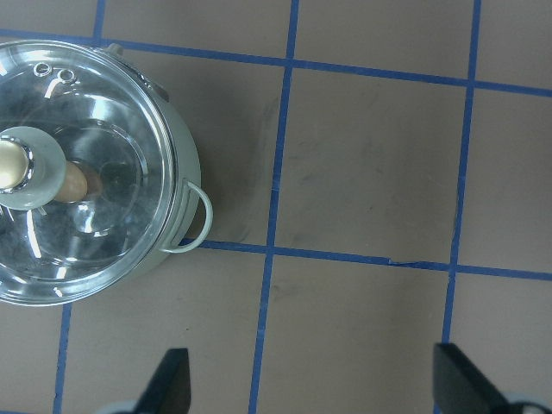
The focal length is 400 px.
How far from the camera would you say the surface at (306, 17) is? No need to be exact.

around 50 cm

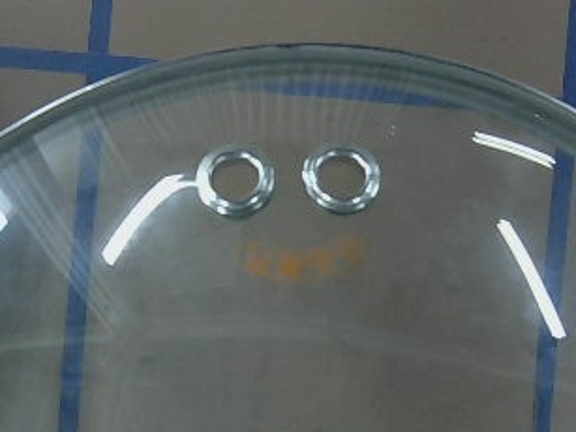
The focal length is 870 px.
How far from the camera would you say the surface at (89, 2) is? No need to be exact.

around 43 cm

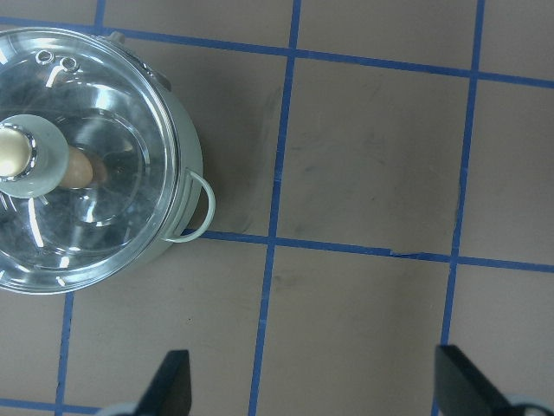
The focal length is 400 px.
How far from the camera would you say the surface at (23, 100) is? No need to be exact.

around 41 cm

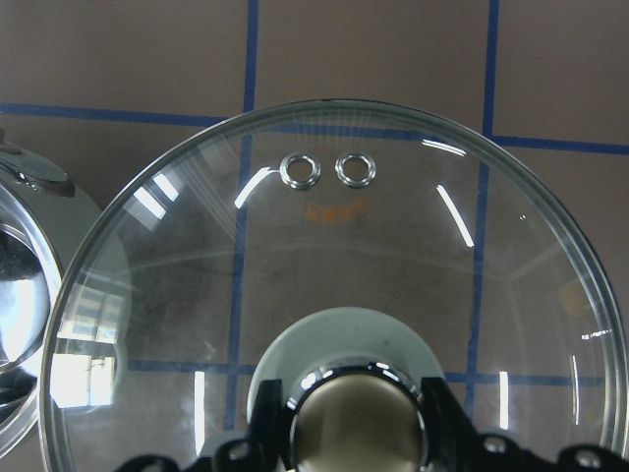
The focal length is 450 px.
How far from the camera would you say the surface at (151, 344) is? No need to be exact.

around 22 cm

